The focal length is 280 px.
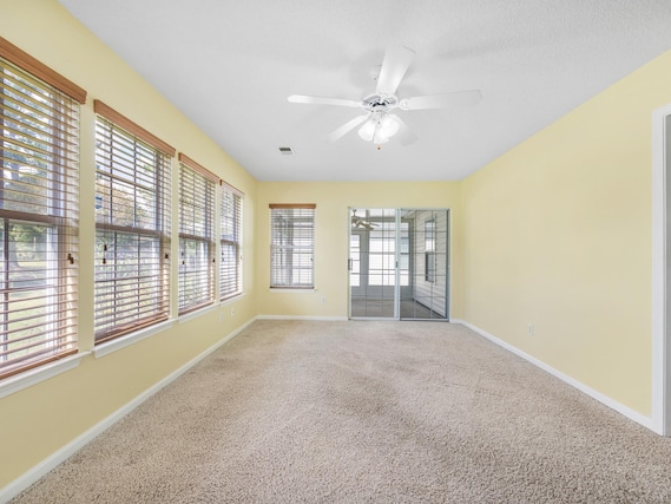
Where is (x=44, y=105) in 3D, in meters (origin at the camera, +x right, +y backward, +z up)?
(-1.57, -1.43, 0.78)

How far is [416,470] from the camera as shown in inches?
61.1

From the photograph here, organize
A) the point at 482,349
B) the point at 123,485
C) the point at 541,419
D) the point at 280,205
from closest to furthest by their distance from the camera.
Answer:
the point at 123,485, the point at 541,419, the point at 482,349, the point at 280,205

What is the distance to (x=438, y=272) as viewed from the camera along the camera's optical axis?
5.30 meters

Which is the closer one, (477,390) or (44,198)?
(44,198)

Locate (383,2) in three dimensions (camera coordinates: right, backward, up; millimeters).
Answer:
(258, -1504, 1344)

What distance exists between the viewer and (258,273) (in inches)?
201

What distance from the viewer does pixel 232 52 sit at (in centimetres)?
184

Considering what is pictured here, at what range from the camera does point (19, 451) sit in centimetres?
130

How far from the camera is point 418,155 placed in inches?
147

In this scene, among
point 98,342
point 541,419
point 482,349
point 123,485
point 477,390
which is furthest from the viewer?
point 482,349

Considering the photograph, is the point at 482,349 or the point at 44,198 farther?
the point at 482,349

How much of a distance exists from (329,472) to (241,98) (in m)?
2.79

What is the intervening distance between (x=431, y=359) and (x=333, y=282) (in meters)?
2.27

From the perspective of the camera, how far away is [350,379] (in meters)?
2.71

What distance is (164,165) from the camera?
8.11ft

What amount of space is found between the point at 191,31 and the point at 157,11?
185 millimetres

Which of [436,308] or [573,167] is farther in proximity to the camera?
[436,308]

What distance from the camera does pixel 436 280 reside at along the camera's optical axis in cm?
536

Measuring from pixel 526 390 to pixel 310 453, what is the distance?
2064 mm

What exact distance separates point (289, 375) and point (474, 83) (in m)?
3.03

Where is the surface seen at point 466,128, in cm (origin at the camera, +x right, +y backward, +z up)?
(137, -296, 130)

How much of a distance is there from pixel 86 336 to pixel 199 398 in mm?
983
